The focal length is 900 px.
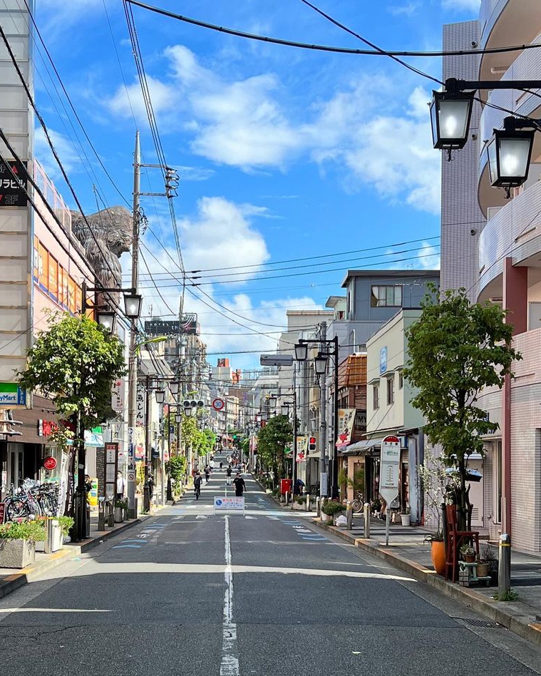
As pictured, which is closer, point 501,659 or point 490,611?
point 501,659

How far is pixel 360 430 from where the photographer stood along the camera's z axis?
160 ft

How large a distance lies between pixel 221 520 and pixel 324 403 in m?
12.0

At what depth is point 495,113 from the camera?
2459 cm

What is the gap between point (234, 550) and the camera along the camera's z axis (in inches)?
844

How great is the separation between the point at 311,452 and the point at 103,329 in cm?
5060

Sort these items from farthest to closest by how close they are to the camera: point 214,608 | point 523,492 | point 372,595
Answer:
point 523,492 → point 372,595 → point 214,608

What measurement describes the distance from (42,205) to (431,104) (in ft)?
77.6

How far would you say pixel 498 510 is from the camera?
2487cm

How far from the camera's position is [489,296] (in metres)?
27.0

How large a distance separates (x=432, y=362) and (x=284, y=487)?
149 feet

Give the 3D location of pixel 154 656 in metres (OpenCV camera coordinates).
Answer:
(-1.13, 3.11, 8.68)

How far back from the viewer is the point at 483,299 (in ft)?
89.2

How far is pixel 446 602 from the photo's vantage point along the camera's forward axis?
13719mm

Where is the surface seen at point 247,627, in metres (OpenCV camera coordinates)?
(-0.26, 3.35, 10.36)

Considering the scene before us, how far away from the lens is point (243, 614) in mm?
11283

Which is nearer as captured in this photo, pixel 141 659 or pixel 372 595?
pixel 141 659

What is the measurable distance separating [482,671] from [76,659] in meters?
3.90

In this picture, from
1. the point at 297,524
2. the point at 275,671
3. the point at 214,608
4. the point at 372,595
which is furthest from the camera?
the point at 297,524

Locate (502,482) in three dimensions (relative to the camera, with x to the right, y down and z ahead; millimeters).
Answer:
(5887, 3669, 23072)

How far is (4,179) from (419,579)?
19.7 metres

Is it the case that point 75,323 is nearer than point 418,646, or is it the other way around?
point 418,646

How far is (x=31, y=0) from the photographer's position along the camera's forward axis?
28.5m
